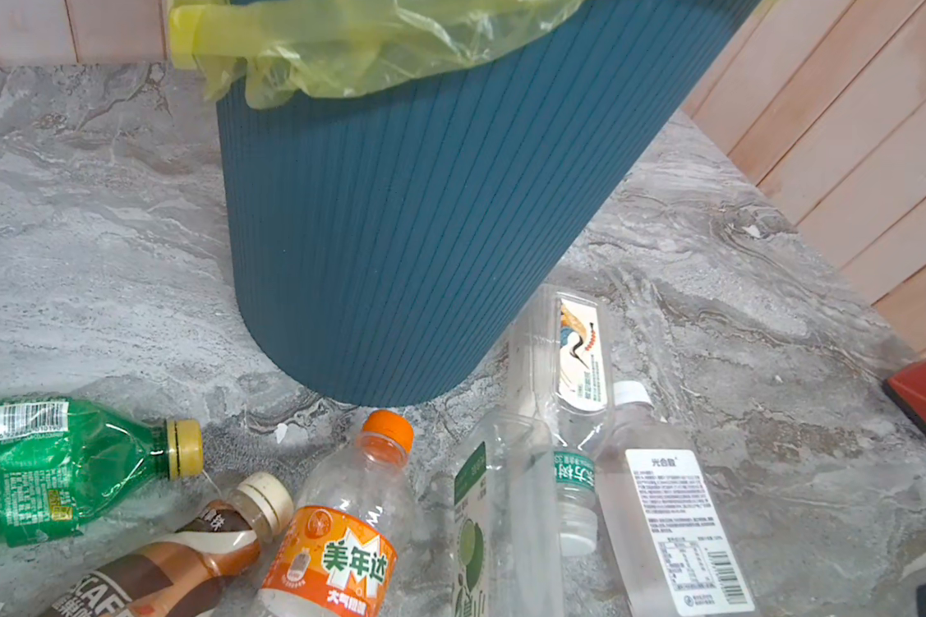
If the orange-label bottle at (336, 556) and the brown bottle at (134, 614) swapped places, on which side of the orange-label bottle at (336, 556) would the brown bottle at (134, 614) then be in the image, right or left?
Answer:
right
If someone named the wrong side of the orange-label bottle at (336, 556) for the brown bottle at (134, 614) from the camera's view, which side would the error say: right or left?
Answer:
right
